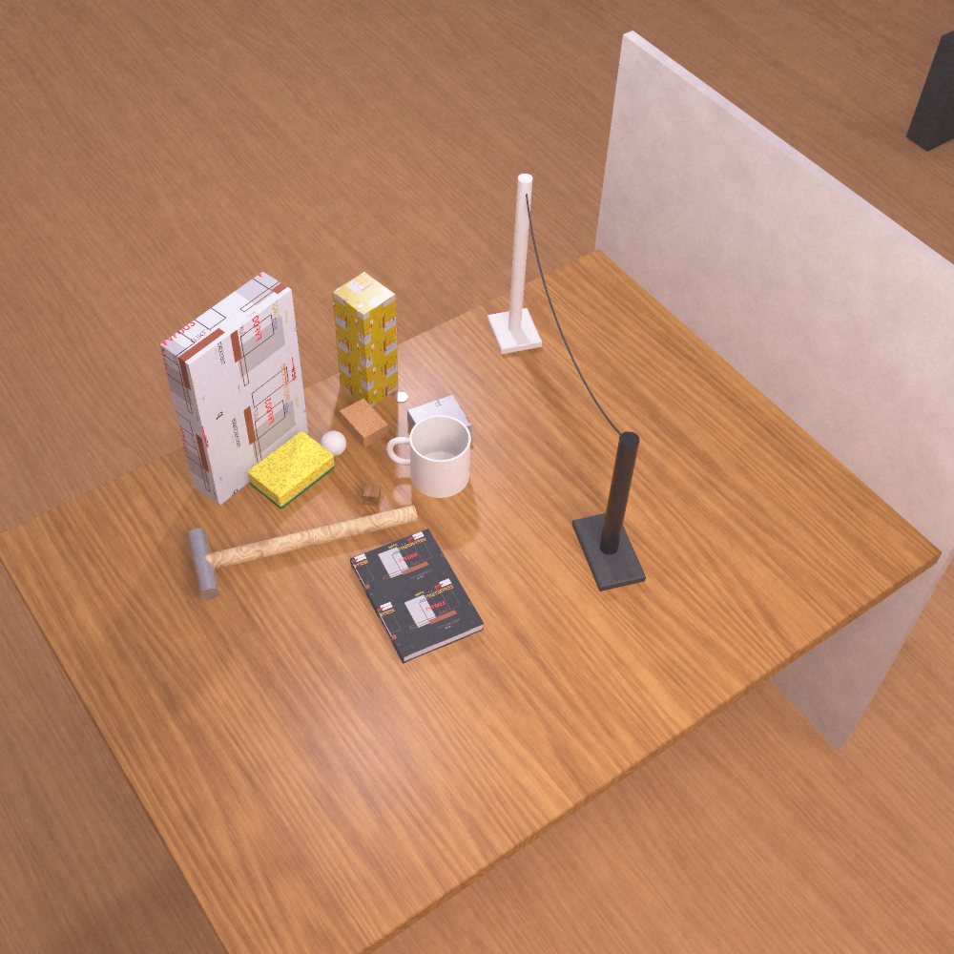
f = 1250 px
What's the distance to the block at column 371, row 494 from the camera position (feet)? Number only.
6.2

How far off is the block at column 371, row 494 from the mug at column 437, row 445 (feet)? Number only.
0.5

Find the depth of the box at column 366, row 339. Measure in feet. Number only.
6.2

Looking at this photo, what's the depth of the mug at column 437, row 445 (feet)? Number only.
6.4

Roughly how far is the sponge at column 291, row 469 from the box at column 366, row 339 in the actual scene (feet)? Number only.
0.8

